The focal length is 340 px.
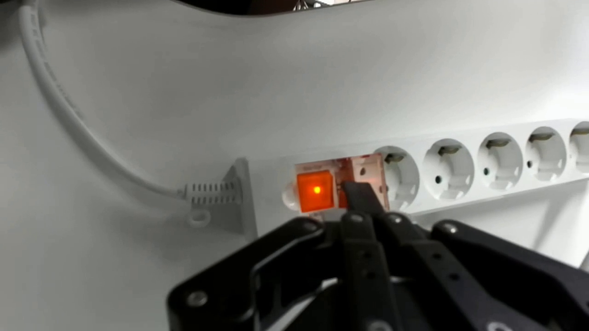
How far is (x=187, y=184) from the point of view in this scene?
0.18 m

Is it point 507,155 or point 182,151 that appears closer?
point 182,151

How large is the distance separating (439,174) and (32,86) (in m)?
0.24

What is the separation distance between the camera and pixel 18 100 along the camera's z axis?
17.5 cm

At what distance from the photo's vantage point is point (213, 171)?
0.20 m

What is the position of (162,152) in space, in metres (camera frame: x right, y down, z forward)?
(-0.078, -0.008, 0.196)

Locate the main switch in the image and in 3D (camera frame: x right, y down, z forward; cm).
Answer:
(315, 192), at (1.0, 1.4, 18.6)

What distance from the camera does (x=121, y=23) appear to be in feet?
0.63

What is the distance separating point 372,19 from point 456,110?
9.6 centimetres

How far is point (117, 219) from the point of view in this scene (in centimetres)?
18.7

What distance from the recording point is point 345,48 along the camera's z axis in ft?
0.77

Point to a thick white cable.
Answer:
[88, 134]

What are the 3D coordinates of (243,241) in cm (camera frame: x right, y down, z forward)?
(-3.3, 4.6, 20.8)

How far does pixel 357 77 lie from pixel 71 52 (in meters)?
0.17

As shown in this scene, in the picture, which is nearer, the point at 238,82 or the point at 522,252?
the point at 522,252

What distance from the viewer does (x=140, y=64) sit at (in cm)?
19.4

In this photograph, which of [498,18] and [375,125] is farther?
[498,18]

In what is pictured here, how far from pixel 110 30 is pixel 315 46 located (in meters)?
0.12

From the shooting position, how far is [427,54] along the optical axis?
25.7cm
